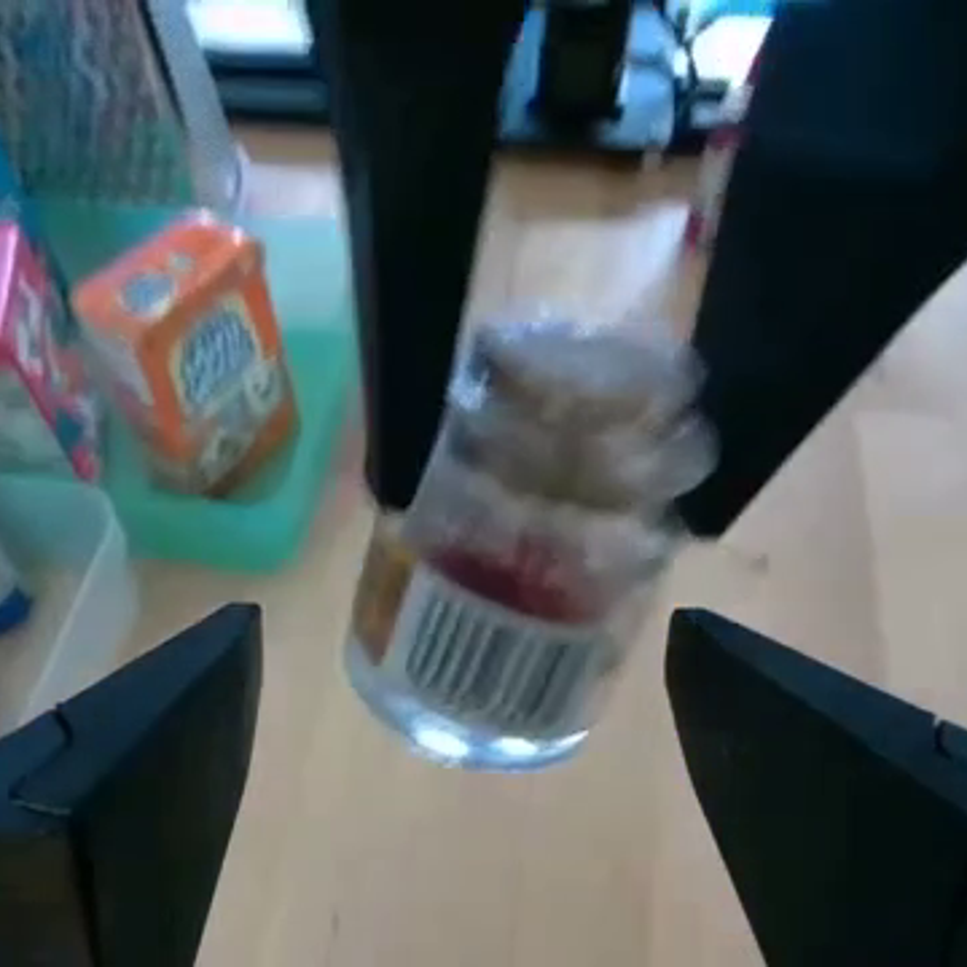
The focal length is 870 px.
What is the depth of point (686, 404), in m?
0.112
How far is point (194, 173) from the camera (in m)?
0.519
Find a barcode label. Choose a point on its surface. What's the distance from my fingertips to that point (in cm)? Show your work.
Where the fingertips would meet: at (462, 644), depth ~ 11.0 cm
Barcode label: at (500, 654), depth ~ 11.3 cm
Ahead = object depth - fingertip depth = 11.3 - 11.0 = 0.3 cm
Right of the fingertips ~ 0.5 cm
Down from the fingertips ~ 0.2 cm
Straight-line distance = sqrt(ahead**2 + right**2 + down**2) = sqrt(0.3**2 + 0.5**2 + 0.2**2) = 0.6 cm
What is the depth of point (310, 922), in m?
0.325
